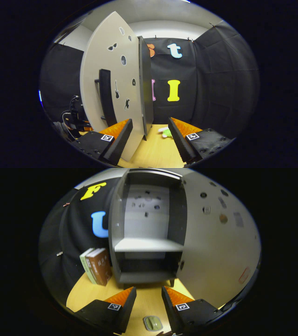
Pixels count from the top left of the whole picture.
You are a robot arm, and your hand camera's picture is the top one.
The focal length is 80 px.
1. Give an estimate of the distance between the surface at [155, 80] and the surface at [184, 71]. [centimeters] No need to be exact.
approximately 34 cm
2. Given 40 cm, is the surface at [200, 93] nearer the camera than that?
no
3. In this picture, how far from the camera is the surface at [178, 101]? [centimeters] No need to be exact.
approximately 77 cm
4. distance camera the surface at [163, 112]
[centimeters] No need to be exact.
approximately 81 cm
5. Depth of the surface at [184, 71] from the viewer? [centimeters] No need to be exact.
approximately 75 cm
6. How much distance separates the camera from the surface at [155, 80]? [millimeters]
approximately 807 mm
